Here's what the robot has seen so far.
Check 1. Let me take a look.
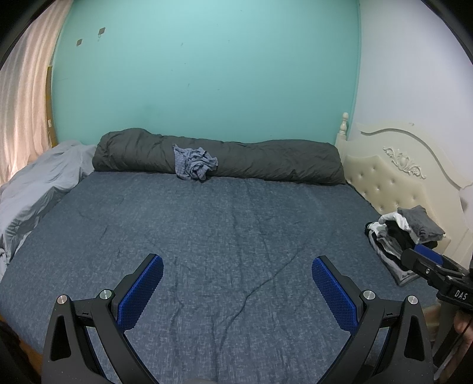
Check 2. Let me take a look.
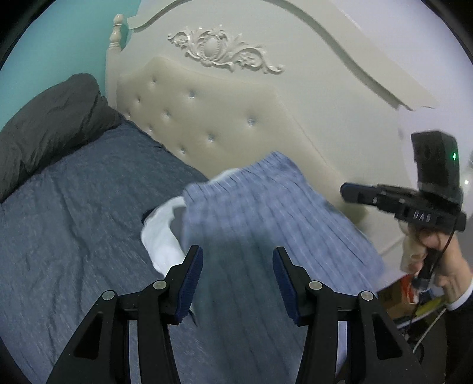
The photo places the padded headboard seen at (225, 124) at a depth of 42 centimeters.
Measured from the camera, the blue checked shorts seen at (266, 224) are 18 centimeters away.
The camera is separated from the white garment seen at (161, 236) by 21 centimeters.
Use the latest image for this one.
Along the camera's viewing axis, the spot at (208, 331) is 11 centimeters out.
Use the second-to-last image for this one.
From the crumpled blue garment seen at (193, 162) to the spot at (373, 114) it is 140 centimeters.
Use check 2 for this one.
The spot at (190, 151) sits 54 centimeters from the camera.
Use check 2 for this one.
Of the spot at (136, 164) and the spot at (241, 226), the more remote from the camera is the spot at (136, 164).
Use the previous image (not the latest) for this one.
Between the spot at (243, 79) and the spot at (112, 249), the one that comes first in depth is the spot at (112, 249).
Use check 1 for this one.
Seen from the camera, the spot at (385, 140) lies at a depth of 86 centimeters.
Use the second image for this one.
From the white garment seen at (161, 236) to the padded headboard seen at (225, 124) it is 32 centimeters.
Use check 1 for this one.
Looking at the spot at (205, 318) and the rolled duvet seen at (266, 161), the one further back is the rolled duvet seen at (266, 161).
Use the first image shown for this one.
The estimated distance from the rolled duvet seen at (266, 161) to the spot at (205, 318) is 97 centimeters.
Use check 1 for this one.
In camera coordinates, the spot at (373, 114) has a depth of 102 centimeters.
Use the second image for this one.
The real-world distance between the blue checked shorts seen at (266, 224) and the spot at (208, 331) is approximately 11 centimeters.
